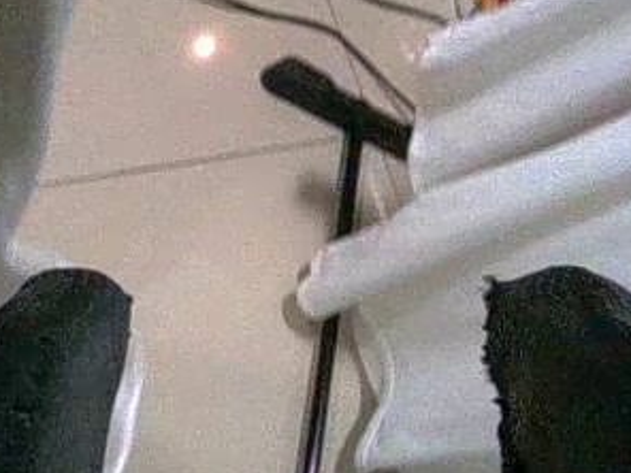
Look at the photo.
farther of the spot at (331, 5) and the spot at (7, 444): the spot at (331, 5)
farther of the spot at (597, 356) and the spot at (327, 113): the spot at (327, 113)
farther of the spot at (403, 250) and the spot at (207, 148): the spot at (207, 148)
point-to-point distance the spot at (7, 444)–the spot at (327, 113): 939 mm
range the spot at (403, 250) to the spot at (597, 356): 686 mm
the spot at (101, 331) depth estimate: 89 mm
